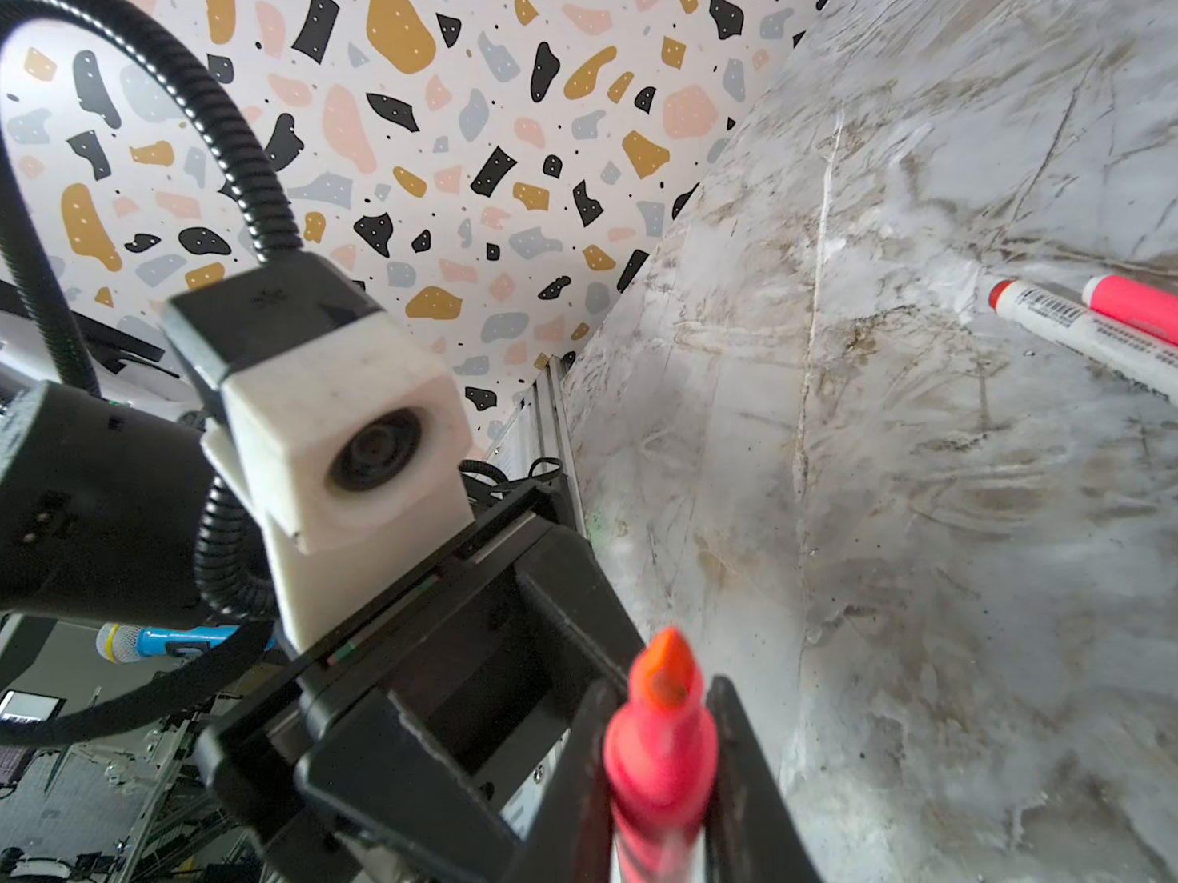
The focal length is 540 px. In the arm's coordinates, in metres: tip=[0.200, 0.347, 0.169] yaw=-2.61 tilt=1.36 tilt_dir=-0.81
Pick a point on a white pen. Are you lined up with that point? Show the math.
White pen: at (1150, 373)
Going straight down, the gripper lands at: (1016, 824)
Error right in the image: about 0.100 m
Error up in the image: about 0.099 m
Image right, in the arm's axes = (cos(yaw), sin(yaw)) = (cos(-2.61), sin(-2.61)) = (-0.862, -0.507)
Image up, in the arm's axes = (-sin(yaw), cos(yaw)) = (0.507, -0.862)
Move = error right * image right + error up * image up = 0.100 * (-0.862, -0.507) + 0.099 * (0.507, -0.862) = (-0.036, -0.136) m
Target = tip + move = (0.200, 0.347) + (-0.036, -0.136) = (0.164, 0.211) m
Distance to move = sqrt((-0.036)^2 + (-0.136)^2) = 0.141 m
Lined up (within 0.02 m)? 0.141 >= 0.02, so no
